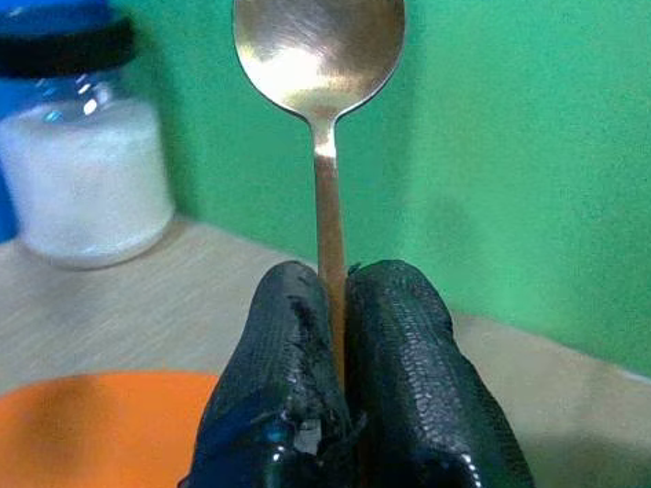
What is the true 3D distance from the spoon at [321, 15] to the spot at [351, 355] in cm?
7.9 cm
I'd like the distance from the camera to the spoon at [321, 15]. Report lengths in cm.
12.2 cm
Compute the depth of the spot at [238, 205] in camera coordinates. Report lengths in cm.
39.6 cm
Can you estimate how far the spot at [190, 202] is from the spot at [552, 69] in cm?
27.3 cm
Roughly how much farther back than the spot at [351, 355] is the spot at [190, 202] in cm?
34.3 cm
